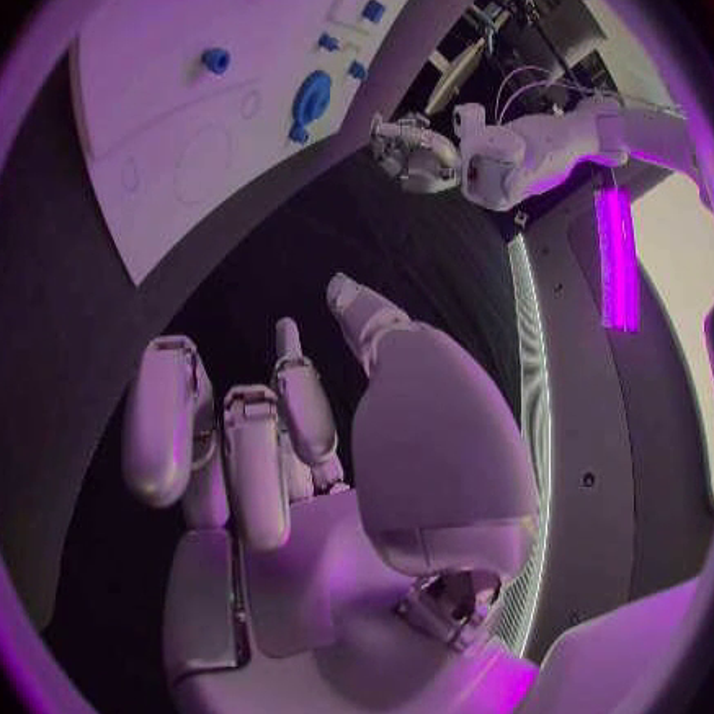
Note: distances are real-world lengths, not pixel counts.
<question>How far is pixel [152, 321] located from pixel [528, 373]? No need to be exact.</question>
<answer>196 cm</answer>
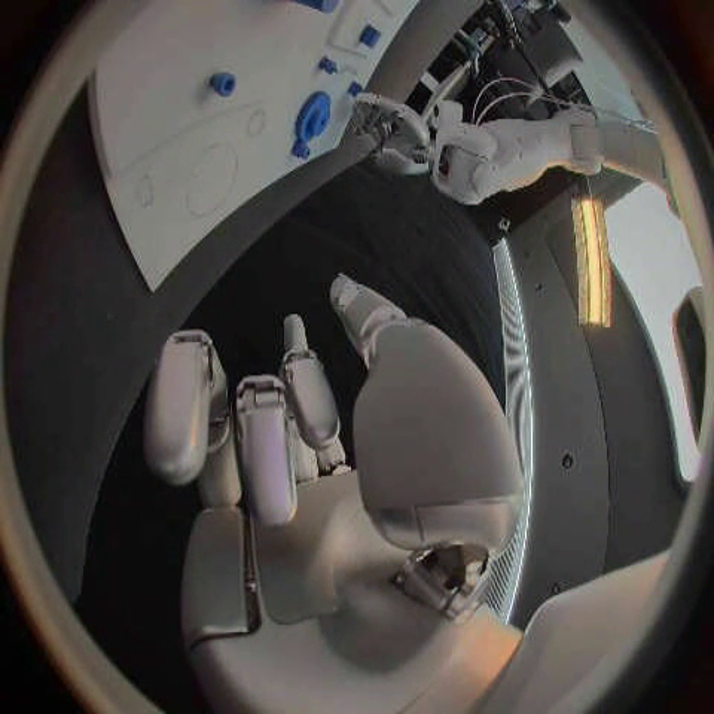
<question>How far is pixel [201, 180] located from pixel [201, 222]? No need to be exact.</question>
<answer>4 cm</answer>
